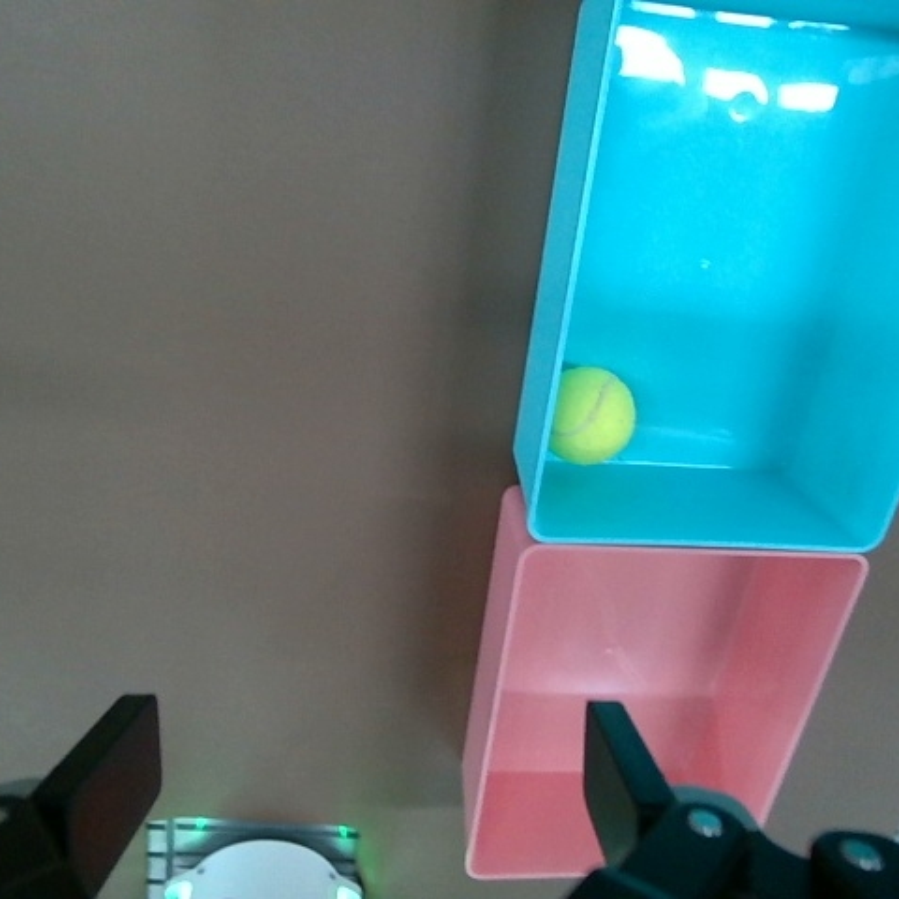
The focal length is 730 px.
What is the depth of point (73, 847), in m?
0.113
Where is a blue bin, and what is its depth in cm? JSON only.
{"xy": [789, 176], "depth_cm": 47.5}
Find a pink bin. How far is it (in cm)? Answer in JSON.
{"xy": [714, 641], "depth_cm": 63.6}
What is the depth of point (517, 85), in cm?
43.4
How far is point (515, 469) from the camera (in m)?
0.544
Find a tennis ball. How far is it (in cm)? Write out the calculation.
Position in the image: (594, 407)
Endpoints: (587, 463), (602, 369)
Apparent size = √((602 - 587)² + (463 - 369)²) = 95 px
Actual size ≈ 6.3 cm
Distance from the camera = focal length × actual size / apparent size = 730 × 6.3 / 95 = 48.4 cm
